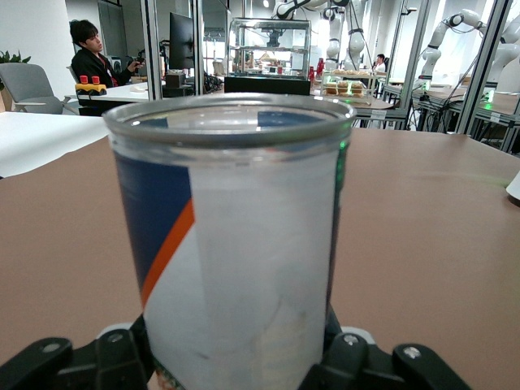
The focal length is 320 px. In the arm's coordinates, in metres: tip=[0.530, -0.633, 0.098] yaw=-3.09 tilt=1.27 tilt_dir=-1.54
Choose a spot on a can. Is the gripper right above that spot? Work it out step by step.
Can: pixel (236, 244)
Going straight down, the gripper lands at: (242, 317)
Gap right in the picture ≈ 0.000 m
Gap up in the picture ≈ -0.055 m (as if seen from straight overhead; perspective puts the point's pixel above the landing spot)
Picture right, in the arm's axes = (cos(yaw), sin(yaw)) = (cos(-3.09), sin(-3.09)) = (-0.999, -0.052)
Picture up, in the arm's axes = (-sin(yaw), cos(yaw)) = (0.052, -0.999)
Move = gap right × picture right + gap up × picture up = 0.000 × (-0.999, -0.052) + (-0.055) × (0.052, -0.999) = (-0.003, 0.055) m
New position = tip + move = (0.530, -0.633) + (-0.003, 0.055) = (0.527, -0.578) m
Distance to move = √((-0.003)² + 0.055²) = 0.055 m
Lined up (within 0.02 m)? 0.055 ≥ 0.02, so no
